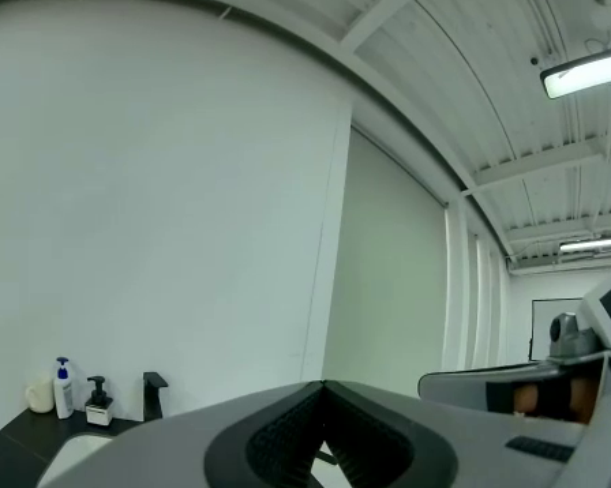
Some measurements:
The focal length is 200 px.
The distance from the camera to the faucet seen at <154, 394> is 402 millimeters.
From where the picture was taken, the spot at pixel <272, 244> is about 756 millimeters away.
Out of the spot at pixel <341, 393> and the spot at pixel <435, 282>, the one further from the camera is the spot at pixel <435, 282>.
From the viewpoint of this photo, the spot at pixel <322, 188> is 941 millimeters away.
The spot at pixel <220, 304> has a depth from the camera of 617 millimeters.
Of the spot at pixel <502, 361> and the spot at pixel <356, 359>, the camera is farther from the spot at pixel <502, 361>.
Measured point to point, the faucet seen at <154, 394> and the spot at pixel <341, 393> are 628 millimeters apart.
